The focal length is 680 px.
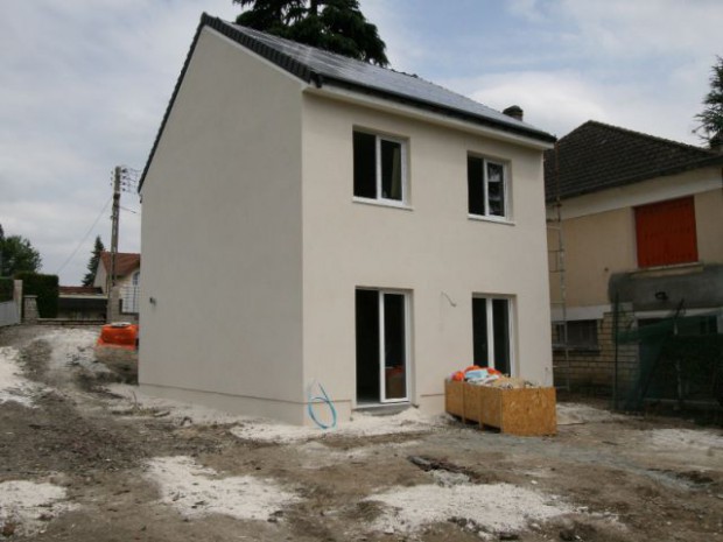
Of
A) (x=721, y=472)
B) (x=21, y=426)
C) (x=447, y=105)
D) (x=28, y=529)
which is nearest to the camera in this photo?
(x=28, y=529)

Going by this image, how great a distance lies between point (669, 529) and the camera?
19.2ft

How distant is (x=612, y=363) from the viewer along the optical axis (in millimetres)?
16656

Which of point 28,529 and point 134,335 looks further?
point 134,335

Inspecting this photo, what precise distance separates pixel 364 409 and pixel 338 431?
1.29 m

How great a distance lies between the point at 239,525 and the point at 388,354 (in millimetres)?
6980

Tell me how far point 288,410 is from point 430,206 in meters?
4.74

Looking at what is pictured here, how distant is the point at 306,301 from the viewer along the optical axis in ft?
37.1

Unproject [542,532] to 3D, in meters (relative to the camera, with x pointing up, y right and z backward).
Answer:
(-2.17, 1.51, -5.70)

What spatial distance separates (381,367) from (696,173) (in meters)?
8.77

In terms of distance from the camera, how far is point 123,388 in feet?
58.7

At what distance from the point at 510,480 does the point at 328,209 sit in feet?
19.9

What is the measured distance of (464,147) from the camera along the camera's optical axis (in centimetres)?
1398

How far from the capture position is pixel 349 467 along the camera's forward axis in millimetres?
7879

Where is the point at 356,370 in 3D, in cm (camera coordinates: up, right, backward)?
(-174, -9, -1205)

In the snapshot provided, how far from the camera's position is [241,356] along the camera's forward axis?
511 inches

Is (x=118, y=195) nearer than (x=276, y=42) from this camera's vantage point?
No

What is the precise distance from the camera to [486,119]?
13844 millimetres

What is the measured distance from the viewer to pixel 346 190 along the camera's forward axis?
12094mm

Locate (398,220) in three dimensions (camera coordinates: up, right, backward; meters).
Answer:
(0.93, 0.68, -12.71)

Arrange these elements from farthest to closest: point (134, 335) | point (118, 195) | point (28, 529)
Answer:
1. point (118, 195)
2. point (134, 335)
3. point (28, 529)

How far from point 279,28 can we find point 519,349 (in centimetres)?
2009

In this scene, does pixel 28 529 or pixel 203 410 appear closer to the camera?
pixel 28 529
